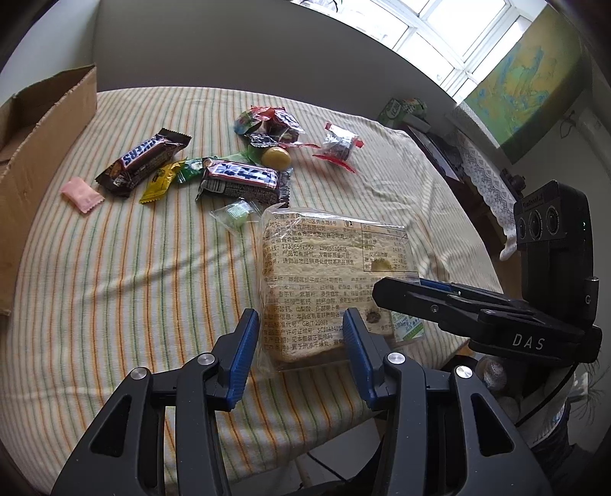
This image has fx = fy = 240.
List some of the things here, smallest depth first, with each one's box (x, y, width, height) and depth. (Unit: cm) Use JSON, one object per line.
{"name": "packaged bread", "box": [259, 207, 159, 163], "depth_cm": 12.4}
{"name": "yellow candy", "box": [139, 162, 45, 42], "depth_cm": 14.5}
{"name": "green candy", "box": [176, 158, 27, 26], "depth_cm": 17.1}
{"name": "yellow candy", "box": [260, 147, 31, 24], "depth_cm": 20.7}
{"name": "white lace cloth", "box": [456, 130, 61, 131], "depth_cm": 88.7}

